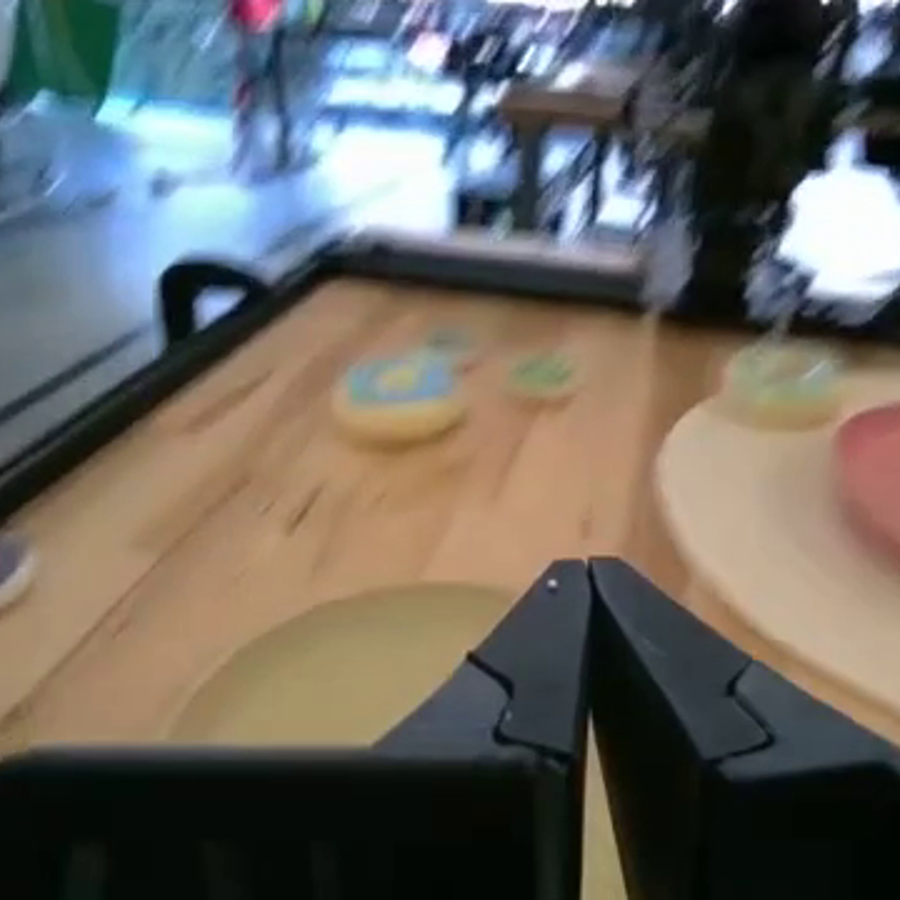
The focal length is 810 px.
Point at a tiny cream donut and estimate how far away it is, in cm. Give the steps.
Location: (781, 378)
Opposite edges: (723, 386), (838, 386)
Apparent span = 838 - 723 = 115 px
Actual span ≈ 8.0 cm
Depth = focal length × actual span / apparent span = 810 × 8.0 / 115 = 56.3 cm
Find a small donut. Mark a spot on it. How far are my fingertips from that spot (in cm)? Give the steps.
Where the fingertips would meet: pixel (593, 599), depth ≈ 11.0 cm
Small donut: pixel (543, 378), depth ≈ 60.3 cm
Forward = object depth - fingertip depth = 60.3 - 11.0 = 49.3 cm
Right of the fingertips ≈ 0.9 cm
Down from the fingertips ≈ -7.8 cm
Distance = √(forward² + right² + down²) = √(49.3² + 0.9² + (-7.8)²) = 49.9 cm
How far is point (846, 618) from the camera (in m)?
0.387
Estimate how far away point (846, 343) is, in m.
0.693
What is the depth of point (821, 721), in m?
0.064
